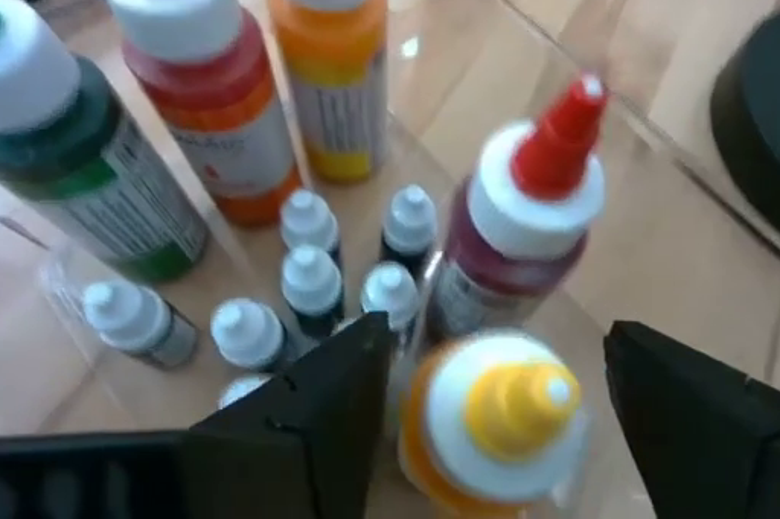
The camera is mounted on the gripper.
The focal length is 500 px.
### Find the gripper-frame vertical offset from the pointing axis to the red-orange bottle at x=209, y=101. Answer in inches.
up: 1.9 in

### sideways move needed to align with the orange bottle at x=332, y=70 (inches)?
left: 1.9 in

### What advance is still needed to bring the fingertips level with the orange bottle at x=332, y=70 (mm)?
61 mm

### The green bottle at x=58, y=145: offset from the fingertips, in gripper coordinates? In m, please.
left: 0.102 m; up: 0.040 m; forward: 0.016 m

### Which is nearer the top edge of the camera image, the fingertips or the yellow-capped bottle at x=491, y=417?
the fingertips

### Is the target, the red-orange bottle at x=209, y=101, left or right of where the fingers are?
left

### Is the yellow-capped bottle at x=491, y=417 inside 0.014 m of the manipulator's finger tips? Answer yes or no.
no

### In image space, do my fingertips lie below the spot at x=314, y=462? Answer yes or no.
no

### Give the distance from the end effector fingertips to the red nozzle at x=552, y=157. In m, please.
0.041 m

